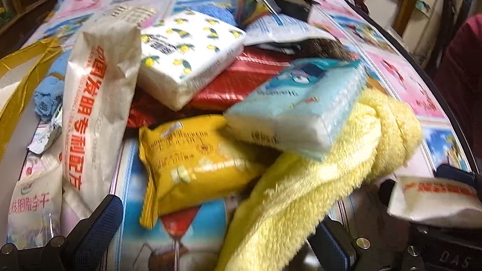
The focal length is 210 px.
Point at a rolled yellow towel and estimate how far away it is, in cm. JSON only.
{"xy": [298, 191], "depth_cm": 7.5}
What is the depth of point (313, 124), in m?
0.069
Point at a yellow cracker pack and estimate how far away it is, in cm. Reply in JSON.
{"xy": [199, 164], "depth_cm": 9.3}
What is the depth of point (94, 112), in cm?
9.7
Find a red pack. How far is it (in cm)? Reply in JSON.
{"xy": [240, 79], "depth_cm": 13.9}
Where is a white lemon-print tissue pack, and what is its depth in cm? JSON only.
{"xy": [192, 55], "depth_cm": 10.3}
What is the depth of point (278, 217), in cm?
7.6
